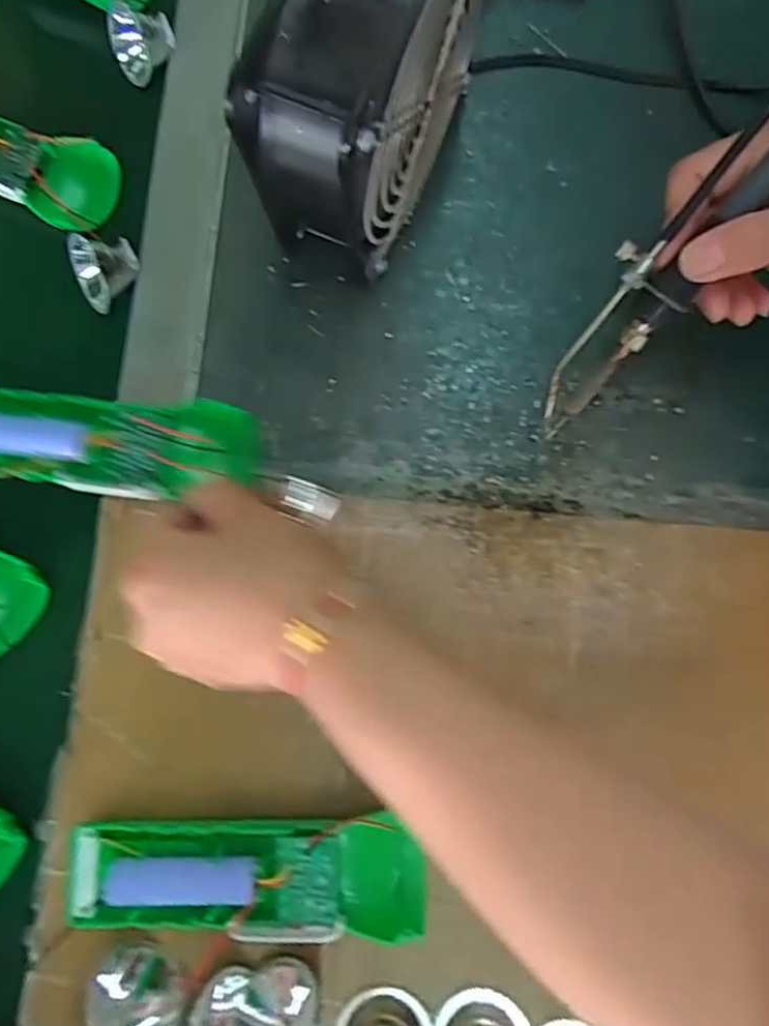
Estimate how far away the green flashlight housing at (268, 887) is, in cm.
31.4
